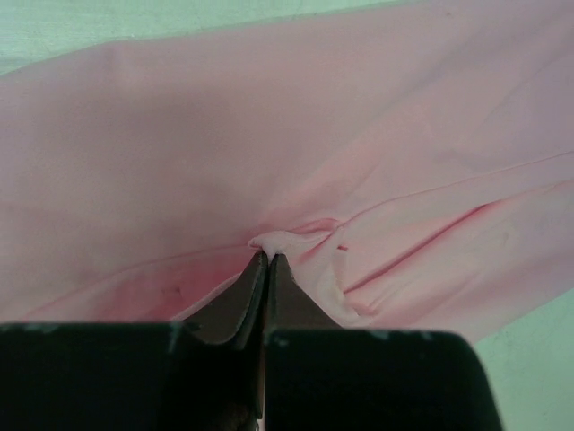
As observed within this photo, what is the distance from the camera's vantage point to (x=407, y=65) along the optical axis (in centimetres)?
19.9

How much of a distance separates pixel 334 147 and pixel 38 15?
14.1 centimetres

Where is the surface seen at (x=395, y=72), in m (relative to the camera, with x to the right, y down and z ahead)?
(0.062, -0.082, 0.197)

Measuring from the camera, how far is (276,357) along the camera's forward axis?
0.031 meters

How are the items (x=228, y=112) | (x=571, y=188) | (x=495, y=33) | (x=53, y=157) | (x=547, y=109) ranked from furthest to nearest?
1. (x=571, y=188)
2. (x=547, y=109)
3. (x=495, y=33)
4. (x=228, y=112)
5. (x=53, y=157)

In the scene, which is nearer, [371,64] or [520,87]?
[371,64]

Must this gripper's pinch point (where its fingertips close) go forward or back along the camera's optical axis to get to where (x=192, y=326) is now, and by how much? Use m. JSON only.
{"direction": "back", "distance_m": 0.076}

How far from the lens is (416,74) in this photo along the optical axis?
20.2 cm

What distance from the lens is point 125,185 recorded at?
0.158 m

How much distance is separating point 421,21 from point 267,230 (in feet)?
0.476

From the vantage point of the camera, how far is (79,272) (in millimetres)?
158

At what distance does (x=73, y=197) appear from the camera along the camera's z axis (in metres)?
0.150

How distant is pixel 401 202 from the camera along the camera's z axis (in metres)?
0.214

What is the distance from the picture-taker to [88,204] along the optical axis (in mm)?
153

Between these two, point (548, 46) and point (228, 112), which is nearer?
point (228, 112)

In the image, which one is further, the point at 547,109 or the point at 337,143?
the point at 547,109

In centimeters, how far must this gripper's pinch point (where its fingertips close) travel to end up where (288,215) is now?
4.5

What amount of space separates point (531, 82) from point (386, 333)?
27.9 cm

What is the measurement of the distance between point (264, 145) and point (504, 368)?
0.930 ft

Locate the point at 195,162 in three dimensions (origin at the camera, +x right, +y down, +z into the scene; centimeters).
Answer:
(-4.2, -2.7, 16.7)

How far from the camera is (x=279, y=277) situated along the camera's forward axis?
0.364ft

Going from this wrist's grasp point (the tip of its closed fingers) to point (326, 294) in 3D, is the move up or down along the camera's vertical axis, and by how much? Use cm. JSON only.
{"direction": "down", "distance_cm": 2.5}

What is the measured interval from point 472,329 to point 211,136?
227mm

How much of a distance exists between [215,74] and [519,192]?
0.731 ft

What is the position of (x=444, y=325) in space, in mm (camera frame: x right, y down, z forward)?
(111, 74, 245)

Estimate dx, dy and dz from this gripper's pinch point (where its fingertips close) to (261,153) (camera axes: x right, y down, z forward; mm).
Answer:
(-7, -50, 28)

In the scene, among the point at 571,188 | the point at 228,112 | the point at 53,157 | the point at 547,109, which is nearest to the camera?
the point at 53,157
